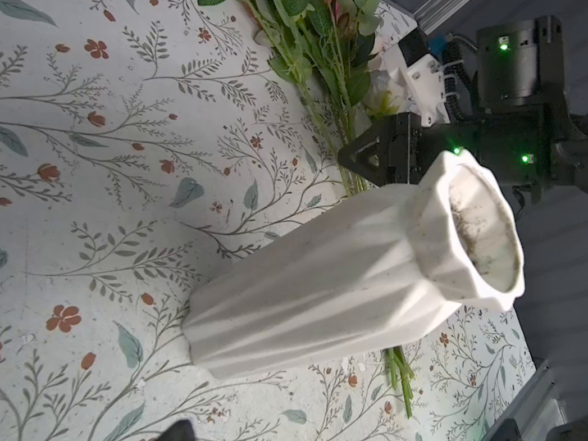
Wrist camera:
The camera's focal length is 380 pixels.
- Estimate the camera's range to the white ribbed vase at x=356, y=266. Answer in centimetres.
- I'd estimate 17.0 centimetres.
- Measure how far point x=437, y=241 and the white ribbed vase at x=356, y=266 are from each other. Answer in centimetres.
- They're about 4.2 centimetres apart.
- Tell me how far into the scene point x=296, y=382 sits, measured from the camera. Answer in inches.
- About 13.8 inches from the camera.
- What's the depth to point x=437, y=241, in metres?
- Looks like 0.140 metres.
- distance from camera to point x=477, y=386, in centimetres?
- It's roughly 50.0 centimetres from the lens.
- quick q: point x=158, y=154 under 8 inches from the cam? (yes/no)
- no
